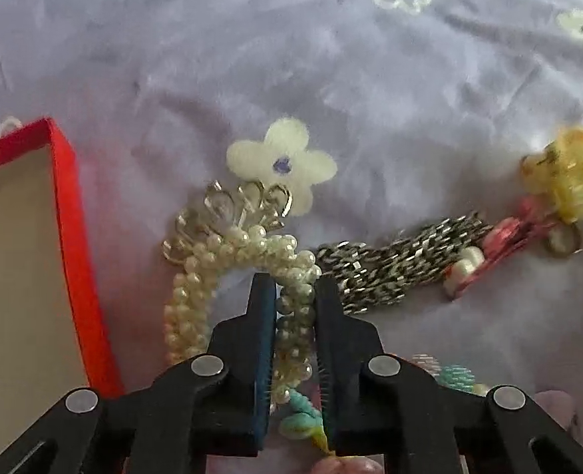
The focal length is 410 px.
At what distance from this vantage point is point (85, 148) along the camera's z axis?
0.166 m

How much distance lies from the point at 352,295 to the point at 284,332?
39 mm

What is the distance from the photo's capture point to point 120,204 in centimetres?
15.8

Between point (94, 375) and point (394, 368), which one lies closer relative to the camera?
point (394, 368)

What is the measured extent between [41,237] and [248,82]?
0.373 ft

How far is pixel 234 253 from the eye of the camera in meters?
0.121

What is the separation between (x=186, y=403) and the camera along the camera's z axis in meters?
0.068

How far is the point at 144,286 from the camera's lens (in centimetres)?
14.6

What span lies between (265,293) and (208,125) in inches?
3.64

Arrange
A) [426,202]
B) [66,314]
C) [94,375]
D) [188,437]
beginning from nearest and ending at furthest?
[188,437] < [94,375] < [66,314] < [426,202]

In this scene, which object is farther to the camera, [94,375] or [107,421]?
[94,375]

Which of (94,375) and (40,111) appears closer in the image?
(94,375)

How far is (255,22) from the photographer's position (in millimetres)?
187

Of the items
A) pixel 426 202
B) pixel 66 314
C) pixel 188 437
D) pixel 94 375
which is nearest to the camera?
pixel 188 437

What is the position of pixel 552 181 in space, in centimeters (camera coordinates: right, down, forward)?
(11.5, -2.1, 15.4)

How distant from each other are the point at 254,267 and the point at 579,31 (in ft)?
0.872

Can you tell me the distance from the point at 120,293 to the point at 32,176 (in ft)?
0.224

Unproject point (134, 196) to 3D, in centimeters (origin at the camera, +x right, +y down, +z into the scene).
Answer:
(-6.5, -1.5, 15.9)

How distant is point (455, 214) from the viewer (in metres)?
0.157

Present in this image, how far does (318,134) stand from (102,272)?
4.10 inches

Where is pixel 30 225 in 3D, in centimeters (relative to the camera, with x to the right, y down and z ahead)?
(-10.9, -0.2, 14.8)

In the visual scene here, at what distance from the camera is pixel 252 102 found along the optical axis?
0.566 feet

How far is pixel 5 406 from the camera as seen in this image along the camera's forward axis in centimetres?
12.3
